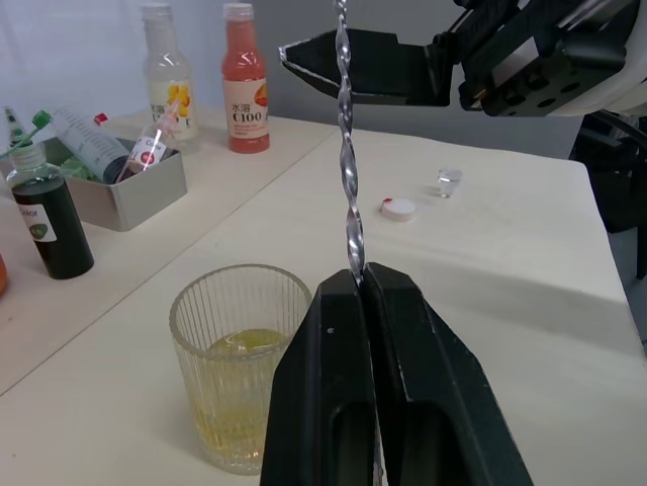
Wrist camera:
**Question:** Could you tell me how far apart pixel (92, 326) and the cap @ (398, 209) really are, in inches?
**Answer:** about 12.5 in

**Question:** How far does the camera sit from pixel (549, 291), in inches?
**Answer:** about 13.9 in

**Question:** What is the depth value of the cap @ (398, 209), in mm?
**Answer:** about 453 mm

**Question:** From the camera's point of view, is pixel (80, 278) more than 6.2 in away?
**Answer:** yes

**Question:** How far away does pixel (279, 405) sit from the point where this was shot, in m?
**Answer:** about 0.061 m

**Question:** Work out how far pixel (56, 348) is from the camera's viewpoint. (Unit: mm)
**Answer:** about 293 mm

